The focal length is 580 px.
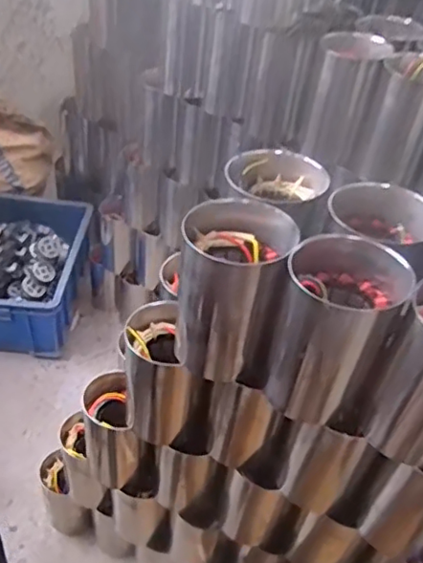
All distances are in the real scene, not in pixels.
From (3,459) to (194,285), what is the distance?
688 mm

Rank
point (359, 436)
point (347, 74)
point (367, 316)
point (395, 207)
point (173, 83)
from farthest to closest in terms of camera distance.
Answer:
1. point (173, 83)
2. point (347, 74)
3. point (395, 207)
4. point (359, 436)
5. point (367, 316)

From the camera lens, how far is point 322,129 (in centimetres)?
87.5

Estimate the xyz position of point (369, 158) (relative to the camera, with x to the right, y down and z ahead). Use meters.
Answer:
(0.202, -0.147, 0.844)

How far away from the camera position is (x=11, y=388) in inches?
44.77

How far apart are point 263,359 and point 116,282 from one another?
0.78 metres

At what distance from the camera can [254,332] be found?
19.93 inches

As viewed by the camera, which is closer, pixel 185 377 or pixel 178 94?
pixel 185 377

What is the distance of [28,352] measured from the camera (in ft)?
3.91

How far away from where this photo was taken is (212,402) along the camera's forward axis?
0.58 meters

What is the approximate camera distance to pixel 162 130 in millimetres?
1049

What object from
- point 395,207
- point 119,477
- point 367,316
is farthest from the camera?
point 119,477

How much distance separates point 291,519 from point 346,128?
0.52 metres

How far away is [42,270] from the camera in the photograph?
1263 mm

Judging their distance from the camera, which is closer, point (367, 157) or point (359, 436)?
point (359, 436)

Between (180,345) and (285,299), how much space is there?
0.12 meters

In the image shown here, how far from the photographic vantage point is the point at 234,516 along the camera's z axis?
2.196 ft

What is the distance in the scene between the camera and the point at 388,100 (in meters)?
0.80

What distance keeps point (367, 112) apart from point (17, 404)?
785 mm

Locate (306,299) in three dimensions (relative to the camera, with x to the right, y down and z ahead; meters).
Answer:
(0.072, 0.018, 0.463)

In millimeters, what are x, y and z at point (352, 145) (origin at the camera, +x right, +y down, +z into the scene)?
(183, -166, 859)

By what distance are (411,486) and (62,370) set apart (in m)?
0.83

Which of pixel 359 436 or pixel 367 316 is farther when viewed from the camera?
pixel 359 436
